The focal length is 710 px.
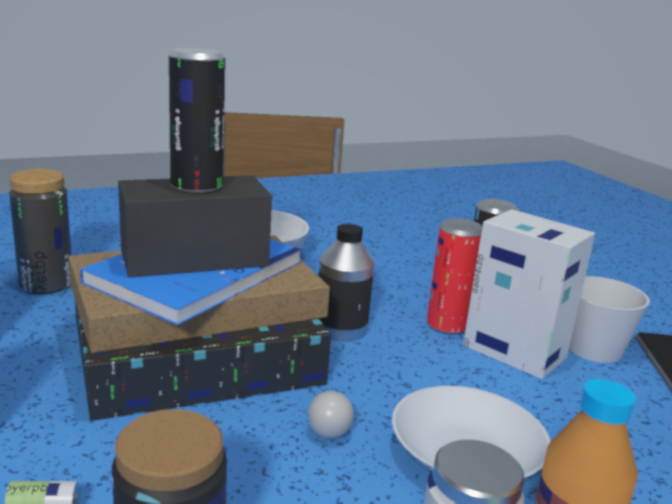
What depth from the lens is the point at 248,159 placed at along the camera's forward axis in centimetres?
233.3

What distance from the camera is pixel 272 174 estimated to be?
2361 millimetres

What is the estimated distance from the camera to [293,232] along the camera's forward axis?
3.478ft

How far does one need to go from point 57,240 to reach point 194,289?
287 millimetres

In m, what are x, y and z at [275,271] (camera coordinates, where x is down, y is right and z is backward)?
(0.021, -0.065, -0.755)

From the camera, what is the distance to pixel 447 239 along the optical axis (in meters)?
0.827

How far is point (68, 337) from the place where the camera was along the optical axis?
789 mm

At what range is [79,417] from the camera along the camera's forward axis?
0.656 m

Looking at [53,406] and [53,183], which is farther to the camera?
[53,183]

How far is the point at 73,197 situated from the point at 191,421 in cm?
86.3

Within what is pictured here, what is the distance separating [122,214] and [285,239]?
15.69 inches

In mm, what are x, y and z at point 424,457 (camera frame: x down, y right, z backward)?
(183, 79, -636)

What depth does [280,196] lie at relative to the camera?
132.4cm

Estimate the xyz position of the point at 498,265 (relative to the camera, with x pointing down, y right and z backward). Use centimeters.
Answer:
(1.5, 17.9, -78.8)

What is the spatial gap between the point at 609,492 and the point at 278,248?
1.440 feet

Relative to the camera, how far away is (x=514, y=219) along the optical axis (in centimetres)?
80.0

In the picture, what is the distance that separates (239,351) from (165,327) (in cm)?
7.5

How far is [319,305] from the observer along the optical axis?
744 millimetres

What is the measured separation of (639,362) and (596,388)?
0.438 m
